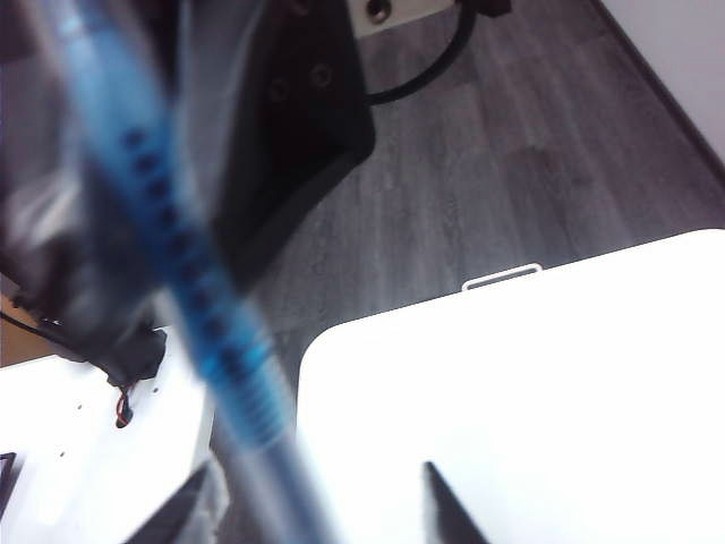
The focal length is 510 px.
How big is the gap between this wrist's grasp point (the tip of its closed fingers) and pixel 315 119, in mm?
80

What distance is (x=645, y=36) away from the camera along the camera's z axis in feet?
5.80

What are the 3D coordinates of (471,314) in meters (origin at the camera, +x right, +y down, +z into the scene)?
(0.108, 0.046, 0.541)

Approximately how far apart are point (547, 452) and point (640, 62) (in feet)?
6.12

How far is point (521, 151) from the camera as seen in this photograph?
180.5 centimetres

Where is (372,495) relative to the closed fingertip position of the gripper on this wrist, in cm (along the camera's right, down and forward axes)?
(1.2, 16.2, 36.0)

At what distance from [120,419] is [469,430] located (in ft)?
1.26

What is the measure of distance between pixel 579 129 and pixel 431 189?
537mm

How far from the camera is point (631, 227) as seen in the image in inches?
56.01

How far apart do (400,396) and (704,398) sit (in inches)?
10.08

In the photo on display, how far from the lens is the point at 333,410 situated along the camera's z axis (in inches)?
20.84

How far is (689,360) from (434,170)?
1551 mm

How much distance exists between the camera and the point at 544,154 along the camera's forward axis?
1.75 m

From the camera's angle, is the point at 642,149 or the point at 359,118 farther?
the point at 642,149

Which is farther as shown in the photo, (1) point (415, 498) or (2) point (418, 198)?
(2) point (418, 198)

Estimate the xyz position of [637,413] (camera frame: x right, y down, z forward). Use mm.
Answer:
(217, 116, 420)

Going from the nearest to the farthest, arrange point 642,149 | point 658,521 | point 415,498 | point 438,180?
point 658,521
point 415,498
point 642,149
point 438,180

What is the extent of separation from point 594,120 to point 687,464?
162.4cm

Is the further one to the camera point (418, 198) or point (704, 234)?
point (418, 198)

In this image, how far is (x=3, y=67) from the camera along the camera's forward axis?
83 millimetres

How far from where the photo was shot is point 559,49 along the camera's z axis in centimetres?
212.6

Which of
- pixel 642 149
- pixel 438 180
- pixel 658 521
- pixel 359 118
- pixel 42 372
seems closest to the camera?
pixel 359 118

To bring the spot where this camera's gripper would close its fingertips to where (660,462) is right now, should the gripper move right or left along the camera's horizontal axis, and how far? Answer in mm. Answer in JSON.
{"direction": "right", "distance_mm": 229}

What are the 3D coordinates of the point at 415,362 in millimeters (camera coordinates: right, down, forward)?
(48, 94, 530)

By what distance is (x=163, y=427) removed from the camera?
55.2cm

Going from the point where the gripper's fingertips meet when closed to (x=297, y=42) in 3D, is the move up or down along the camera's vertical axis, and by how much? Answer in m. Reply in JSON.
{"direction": "up", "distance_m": 0.088}

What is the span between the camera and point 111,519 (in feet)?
1.66
